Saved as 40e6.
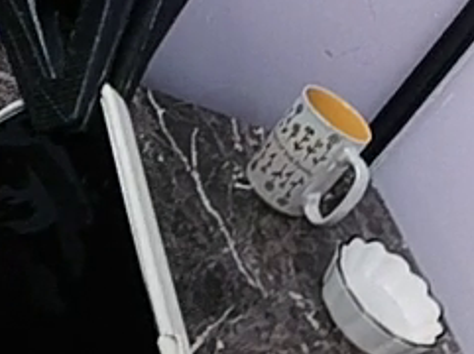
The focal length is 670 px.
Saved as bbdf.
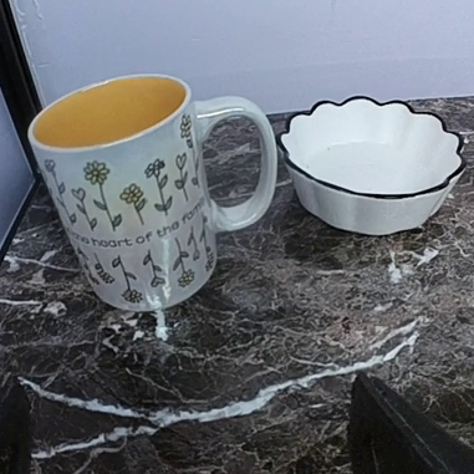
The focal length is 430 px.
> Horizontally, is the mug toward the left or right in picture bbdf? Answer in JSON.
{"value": "left"}
